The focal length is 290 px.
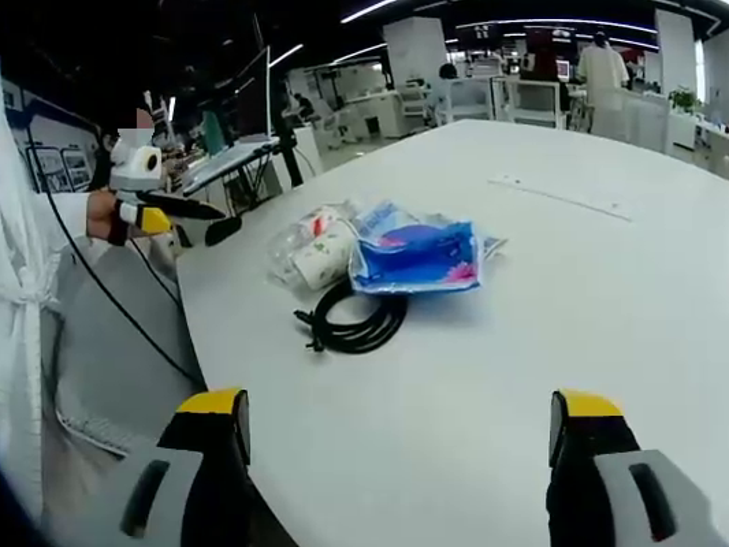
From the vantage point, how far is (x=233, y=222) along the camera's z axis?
0.626 m

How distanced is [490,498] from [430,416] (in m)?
0.084

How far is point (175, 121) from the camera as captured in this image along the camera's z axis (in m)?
3.748

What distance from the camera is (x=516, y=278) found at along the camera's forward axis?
0.967 feet

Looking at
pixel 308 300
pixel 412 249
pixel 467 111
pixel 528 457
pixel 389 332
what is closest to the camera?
pixel 528 457

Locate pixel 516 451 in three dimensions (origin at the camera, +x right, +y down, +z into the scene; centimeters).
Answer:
(10.5, 13.1, 15.8)

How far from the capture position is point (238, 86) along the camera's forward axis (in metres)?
0.739

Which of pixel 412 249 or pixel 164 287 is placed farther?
pixel 164 287

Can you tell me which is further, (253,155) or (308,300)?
(253,155)

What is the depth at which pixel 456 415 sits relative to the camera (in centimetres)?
19.9

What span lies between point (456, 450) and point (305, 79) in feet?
20.362

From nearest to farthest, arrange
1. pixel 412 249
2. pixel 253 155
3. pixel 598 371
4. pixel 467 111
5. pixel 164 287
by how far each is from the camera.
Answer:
pixel 598 371, pixel 412 249, pixel 164 287, pixel 253 155, pixel 467 111

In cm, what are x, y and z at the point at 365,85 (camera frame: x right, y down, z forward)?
(-5.7, -378.7, 496.0)

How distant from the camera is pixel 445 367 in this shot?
23.7 cm

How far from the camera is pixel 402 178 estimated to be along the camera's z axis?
0.615 metres

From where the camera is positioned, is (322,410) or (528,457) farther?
(322,410)

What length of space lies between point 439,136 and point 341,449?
95.6cm

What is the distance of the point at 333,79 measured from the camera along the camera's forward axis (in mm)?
4862

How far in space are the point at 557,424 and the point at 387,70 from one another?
6.295m

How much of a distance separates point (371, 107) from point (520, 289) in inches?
190.64

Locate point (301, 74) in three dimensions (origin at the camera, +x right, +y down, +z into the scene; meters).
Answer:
(-1.363, -3.941, 4.697)

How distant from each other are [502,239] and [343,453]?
28.7 cm

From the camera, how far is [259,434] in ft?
0.729
